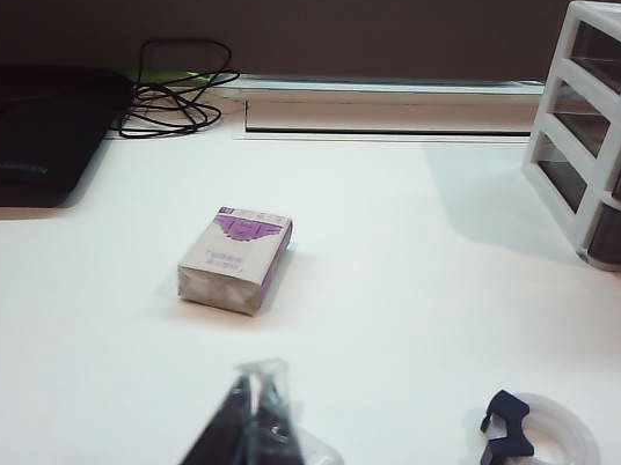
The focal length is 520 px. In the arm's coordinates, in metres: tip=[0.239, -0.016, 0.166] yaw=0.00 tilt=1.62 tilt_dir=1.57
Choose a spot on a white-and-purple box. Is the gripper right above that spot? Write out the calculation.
White-and-purple box: at (236, 258)
Going straight down, the gripper lands: below the image
Error right in the image: about -0.032 m
Error up in the image: about 0.211 m
Image right, in the arm's axes = (cos(yaw), sin(yaw)) = (cos(0.00), sin(0.00)) = (1.000, 0.000)
Image up, in the arm's axes = (-sin(yaw), cos(yaw)) = (0.000, 1.000)
Move = error right * image right + error up * image up = -0.032 * (1.000, 0.000) + 0.211 * (0.000, 1.000) = (-0.032, 0.211) m
Goal = tip + move = (0.239, -0.016) + (-0.032, 0.211) = (0.207, 0.195) m
Distance to move = sqrt((-0.032)^2 + 0.211^2) = 0.213 m
Lined up (within 0.02 m)? 0.213 >= 0.02, so no
